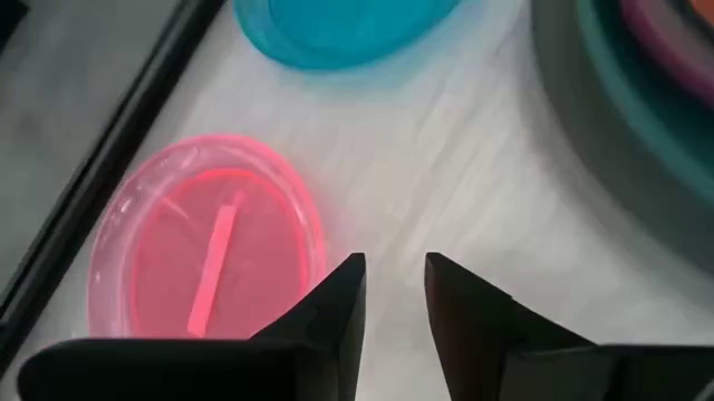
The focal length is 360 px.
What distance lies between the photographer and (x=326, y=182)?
0.198 metres

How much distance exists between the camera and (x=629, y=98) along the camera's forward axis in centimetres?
15.2

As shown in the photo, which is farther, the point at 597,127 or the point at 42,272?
the point at 42,272

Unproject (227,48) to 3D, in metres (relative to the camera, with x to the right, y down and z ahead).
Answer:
(-0.090, -0.105, 0.242)

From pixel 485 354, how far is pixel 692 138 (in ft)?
0.482

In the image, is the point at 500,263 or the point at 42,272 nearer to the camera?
the point at 500,263

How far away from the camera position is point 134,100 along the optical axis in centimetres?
24.1

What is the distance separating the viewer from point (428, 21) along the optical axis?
0.197 metres

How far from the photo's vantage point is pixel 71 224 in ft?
0.799

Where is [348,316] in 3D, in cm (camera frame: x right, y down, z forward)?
(-0.2, 2.1, 6.7)

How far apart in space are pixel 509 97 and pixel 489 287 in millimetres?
127

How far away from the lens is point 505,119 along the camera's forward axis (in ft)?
0.574

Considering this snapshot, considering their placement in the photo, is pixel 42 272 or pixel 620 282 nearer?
pixel 620 282

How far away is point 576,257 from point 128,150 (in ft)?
0.904

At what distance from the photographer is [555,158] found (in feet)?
0.539

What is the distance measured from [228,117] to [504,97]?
16.4cm

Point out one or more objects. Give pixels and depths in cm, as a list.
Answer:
- blue plate (334, 27): 21.6 cm
- pink plate (206, 251): 21.1 cm

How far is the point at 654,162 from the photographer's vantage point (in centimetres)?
15.1
